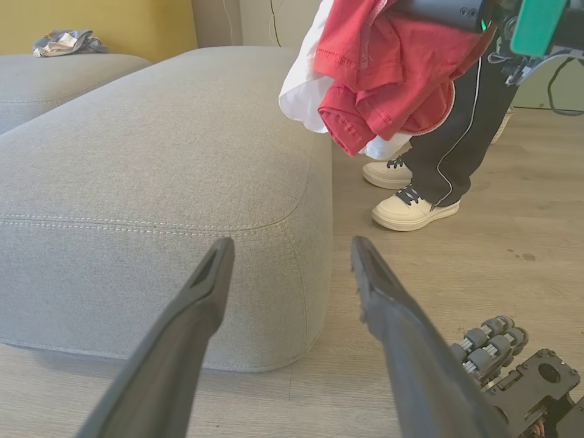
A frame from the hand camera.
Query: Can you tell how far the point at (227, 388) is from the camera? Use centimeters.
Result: 50.9 cm
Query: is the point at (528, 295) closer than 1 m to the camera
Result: yes
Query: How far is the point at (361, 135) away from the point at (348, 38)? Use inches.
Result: 3.2 in
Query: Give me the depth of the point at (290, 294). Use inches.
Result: 13.6 in
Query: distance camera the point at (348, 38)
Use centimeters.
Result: 21.5 cm
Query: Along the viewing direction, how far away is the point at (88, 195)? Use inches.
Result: 13.0 in
